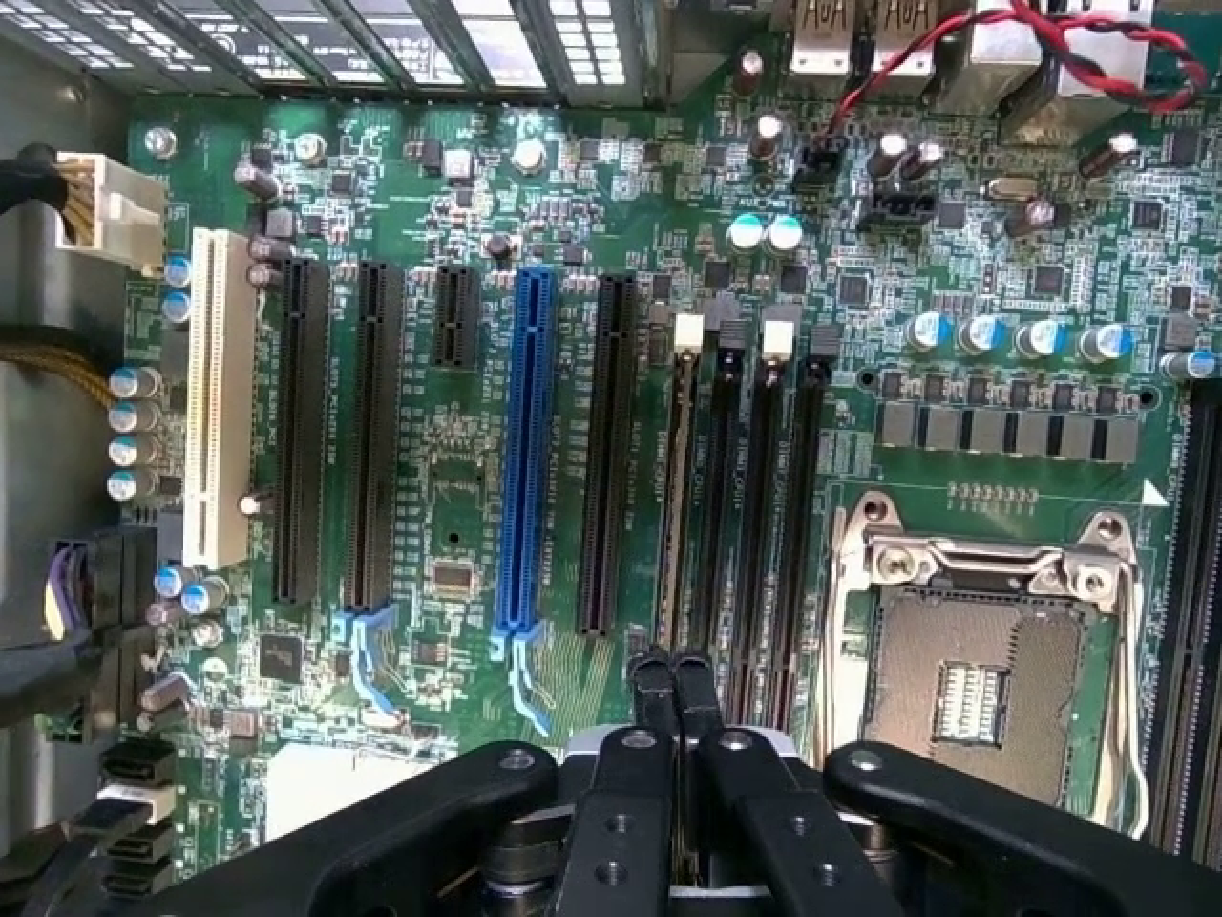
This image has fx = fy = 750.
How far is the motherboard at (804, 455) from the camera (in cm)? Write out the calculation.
Real span ≈ 27.3 cm
Opposite edges: (111, 487), (1187, 438)
Span in pixels = √((1187 - 111)² + (487 - 438)²) = 1077 px
Depth = focal length · real span / span in pixels = 750 · 27.3 / 1077 = 19.0 cm
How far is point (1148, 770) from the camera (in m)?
0.184
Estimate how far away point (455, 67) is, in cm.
17.6
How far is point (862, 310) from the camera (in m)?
0.185
